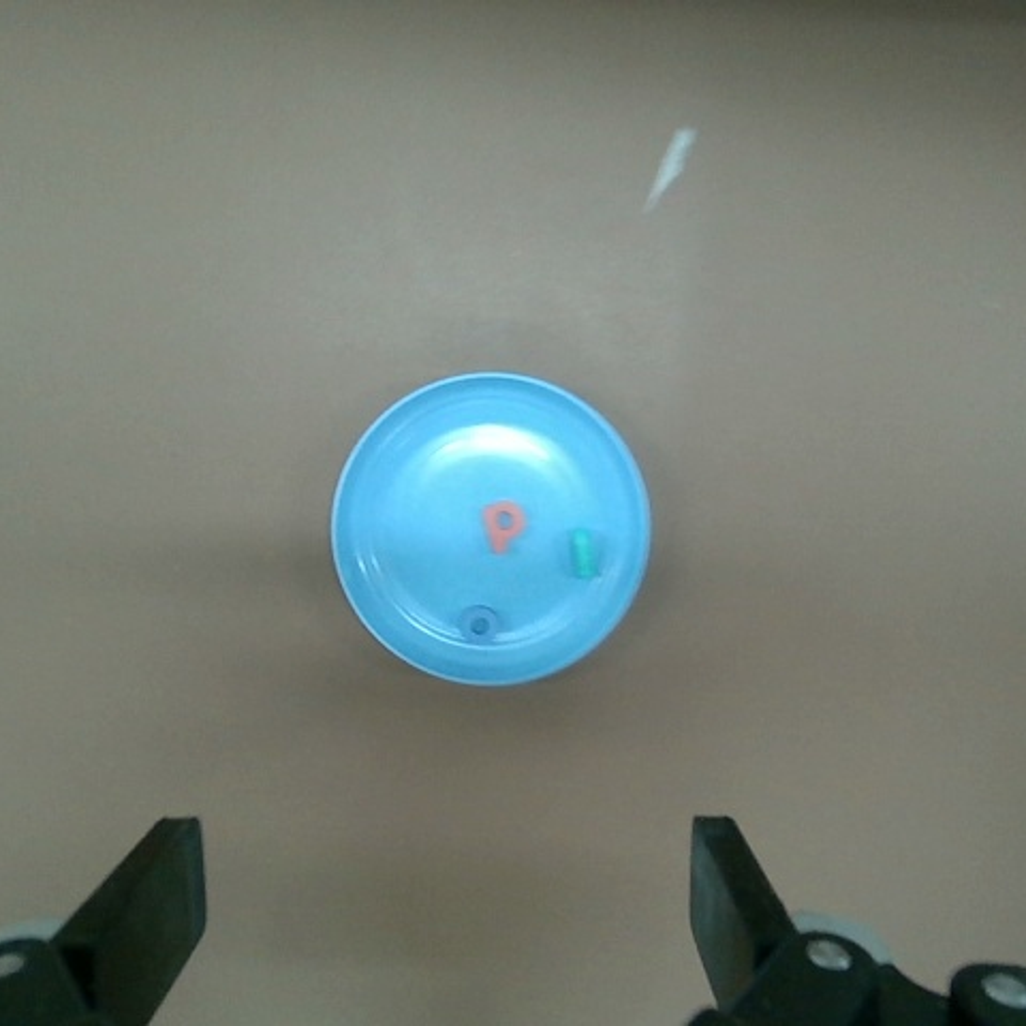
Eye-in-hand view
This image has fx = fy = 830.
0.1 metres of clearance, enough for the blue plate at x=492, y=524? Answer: nope
